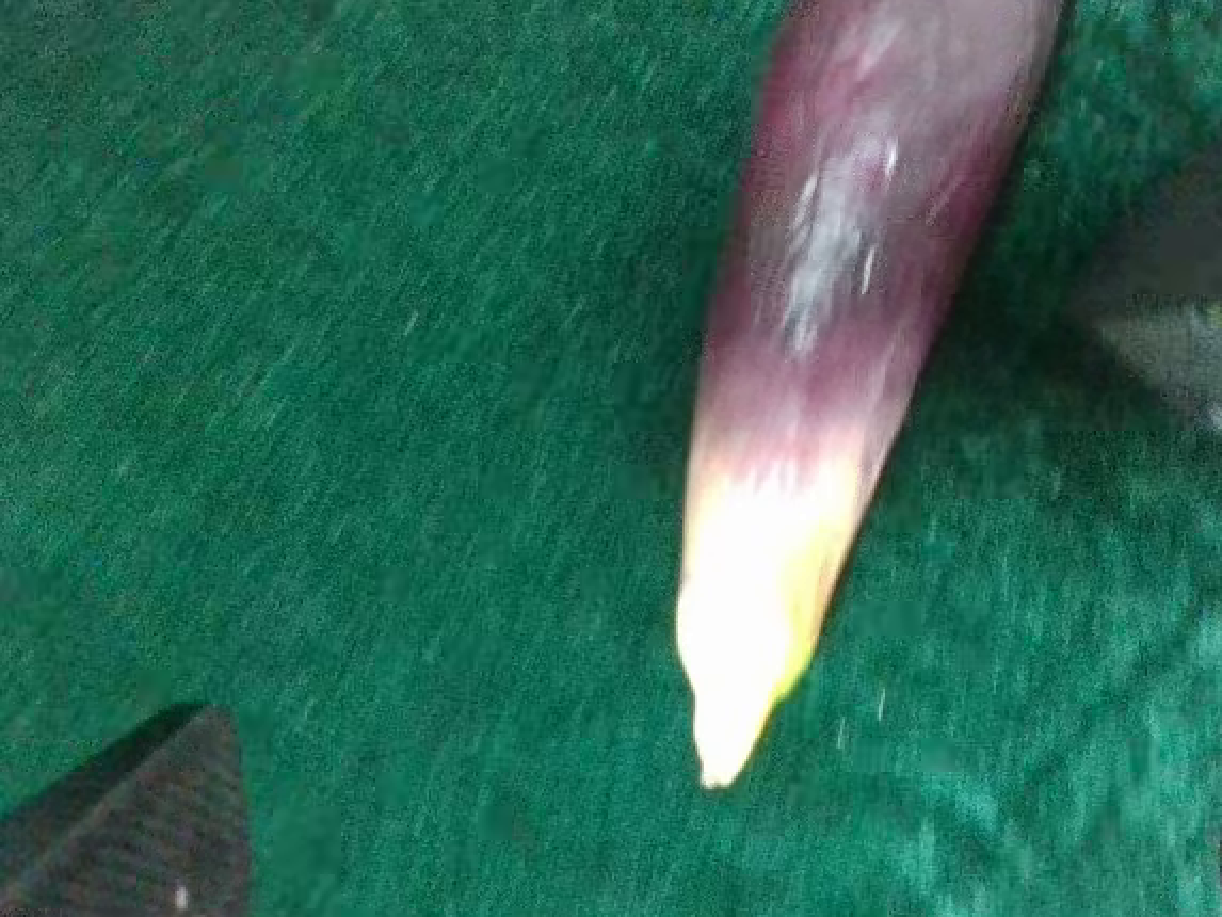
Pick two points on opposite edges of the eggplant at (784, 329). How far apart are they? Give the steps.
Physical size ≈ 4.1 cm
Endpoints: (712, 300), (916, 382)
Size in the image = √((916 − 712)² + (382 − 300)²) = 220 px
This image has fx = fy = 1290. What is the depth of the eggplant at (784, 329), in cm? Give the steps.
Distance from the camera = focal length × physical size / size in the image = 1290 × 4.1 / 220 = 24.0 cm
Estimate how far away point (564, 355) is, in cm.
25.9
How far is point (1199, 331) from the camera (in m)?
0.199
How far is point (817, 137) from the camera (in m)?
0.228
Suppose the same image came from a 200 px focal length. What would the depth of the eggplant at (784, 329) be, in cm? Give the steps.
Distance from the camera = focal length × physical size / size in the image = 200 × 4.1 / 220 = 3.7 cm
